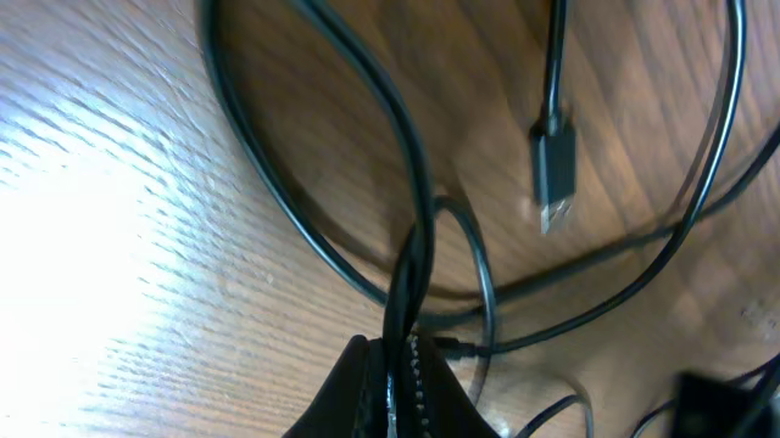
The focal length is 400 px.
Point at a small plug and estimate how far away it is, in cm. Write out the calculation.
Pixel: (553, 135)
Endpoints: (533, 176), (574, 173)
Apparent size = √((574 − 533)² + (176 − 173)²) = 41 px
True size ≈ 1.4 cm
Distance = focal length × true size / apparent size = 400 × 1.4 / 41 = 13.7 cm
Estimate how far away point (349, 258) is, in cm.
12.9
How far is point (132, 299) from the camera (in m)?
0.110
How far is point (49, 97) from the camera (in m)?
0.082
